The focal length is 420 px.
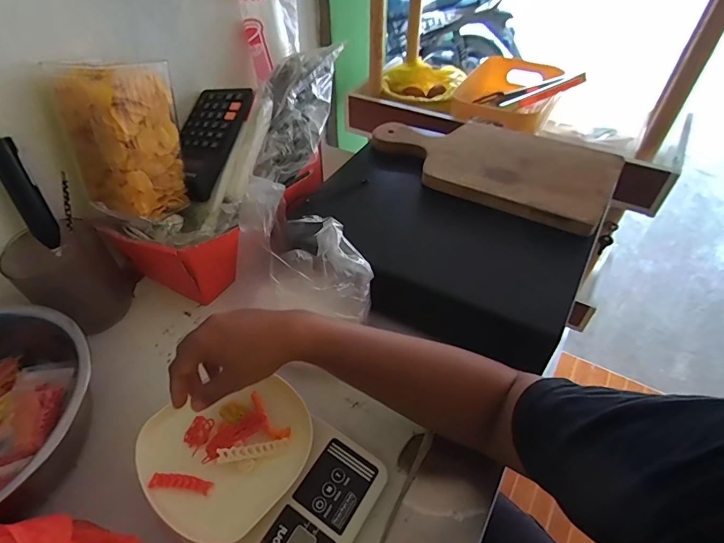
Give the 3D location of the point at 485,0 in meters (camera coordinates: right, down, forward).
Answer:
(0.630, -1.389, 2.246)

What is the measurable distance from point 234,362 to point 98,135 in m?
0.311

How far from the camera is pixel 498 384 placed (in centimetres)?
36.8

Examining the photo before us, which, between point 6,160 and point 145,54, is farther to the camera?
point 145,54

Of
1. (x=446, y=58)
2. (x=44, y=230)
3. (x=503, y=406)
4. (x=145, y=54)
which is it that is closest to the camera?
(x=503, y=406)

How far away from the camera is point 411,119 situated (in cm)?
81.7

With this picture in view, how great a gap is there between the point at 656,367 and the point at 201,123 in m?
1.594

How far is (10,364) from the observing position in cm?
46.9

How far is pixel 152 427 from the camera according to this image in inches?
15.79

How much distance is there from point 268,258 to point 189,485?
225 mm

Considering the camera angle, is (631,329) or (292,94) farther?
(631,329)

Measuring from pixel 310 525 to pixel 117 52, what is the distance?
579 millimetres

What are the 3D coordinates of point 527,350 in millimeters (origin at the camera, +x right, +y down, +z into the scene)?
(172, 84, 448)

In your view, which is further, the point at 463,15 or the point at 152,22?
the point at 463,15

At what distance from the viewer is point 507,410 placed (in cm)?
36.3

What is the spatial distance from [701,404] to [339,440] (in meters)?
0.292

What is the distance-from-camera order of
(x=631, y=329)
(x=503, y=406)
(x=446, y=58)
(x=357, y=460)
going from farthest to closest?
1. (x=446, y=58)
2. (x=631, y=329)
3. (x=357, y=460)
4. (x=503, y=406)

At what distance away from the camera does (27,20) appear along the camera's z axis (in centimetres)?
42.9

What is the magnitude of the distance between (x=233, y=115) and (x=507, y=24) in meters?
2.417

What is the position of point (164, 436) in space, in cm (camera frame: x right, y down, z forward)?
(-19.3, 16.1, 39.7)

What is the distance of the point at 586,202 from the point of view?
1.729ft

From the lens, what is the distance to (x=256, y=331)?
0.350 m

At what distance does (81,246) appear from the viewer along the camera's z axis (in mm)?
503
